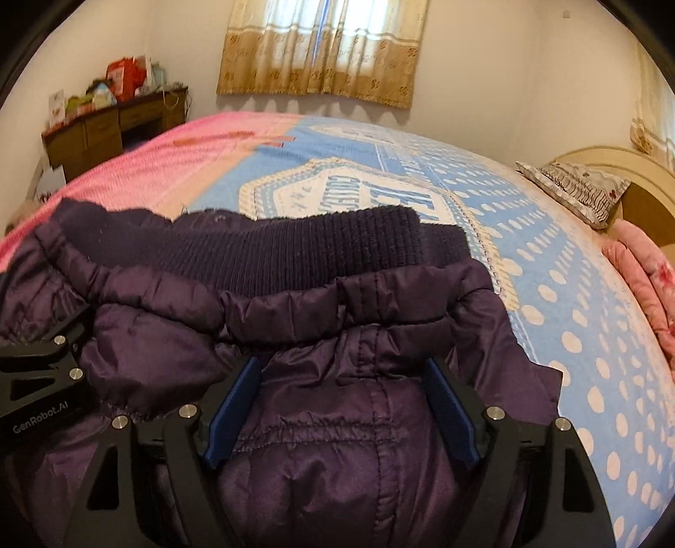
Q1. In this picture, how far from the camera is the spot at <444, 427>?
A1. The camera is 8 centimetres from the spot at <444, 427>.

Q2. The spot at <243, 239> is how far from the camera?
A2. Approximately 13 centimetres.

Q3. does the spot at <494, 187> sit closer to the lens than the spot at <467, 196> does
A3. no

Q4. Does the spot at <336, 513> appear deeper in the image than the spot at <500, 145>?
A4. no

Q5. Give the depth of the spot at <245, 106> relative to the camera.
A5. The camera is 151 centimetres from the spot at <245, 106>.

Q6. I'm wondering how far the spot at <243, 239> is from the spot at <494, 187>.
A6. My estimate is 65 centimetres.

